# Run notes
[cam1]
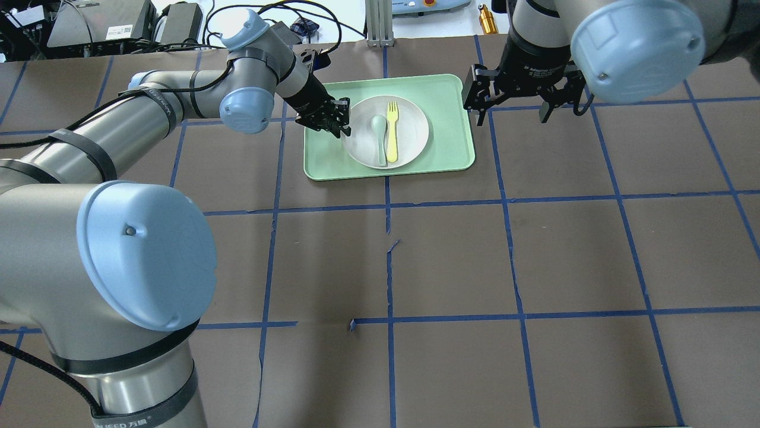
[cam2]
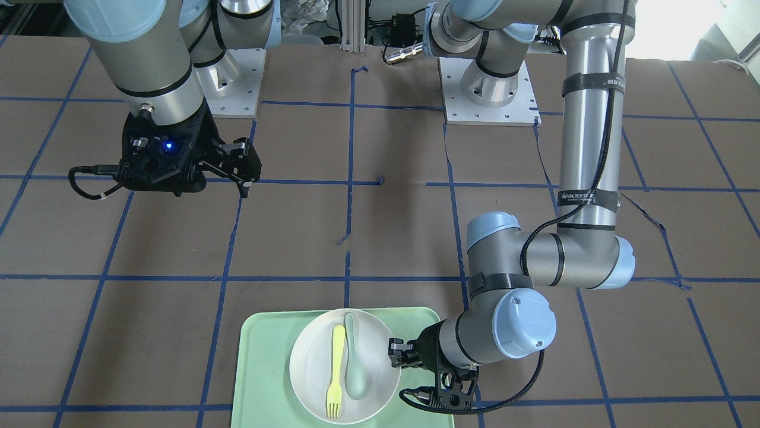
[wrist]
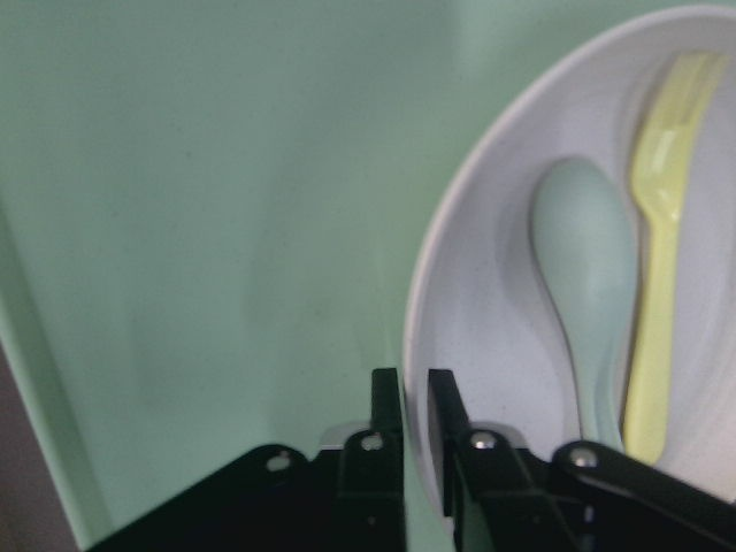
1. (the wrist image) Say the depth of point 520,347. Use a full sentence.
Looking through the camera, point 520,347 is about 19.3 cm away.
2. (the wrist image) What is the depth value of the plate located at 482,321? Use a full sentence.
Looking through the camera, the plate located at 482,321 is about 18.3 cm away.
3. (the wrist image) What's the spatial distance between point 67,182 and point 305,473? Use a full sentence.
Between point 67,182 and point 305,473, the distance is 9.0 cm.
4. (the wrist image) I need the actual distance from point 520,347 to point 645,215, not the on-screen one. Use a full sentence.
The real-world distance between point 520,347 and point 645,215 is approximately 6.8 cm.
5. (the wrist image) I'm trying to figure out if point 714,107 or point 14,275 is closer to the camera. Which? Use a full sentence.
From the camera's viewpoint, the closer of point 714,107 and point 14,275 is point 14,275.
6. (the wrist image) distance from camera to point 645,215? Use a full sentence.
The depth at point 645,215 is 19.8 cm.
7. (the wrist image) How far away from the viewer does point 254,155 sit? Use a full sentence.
The depth at point 254,155 is 14.7 cm.
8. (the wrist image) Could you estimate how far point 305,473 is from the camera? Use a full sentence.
The camera is separated from point 305,473 by 10.6 cm.
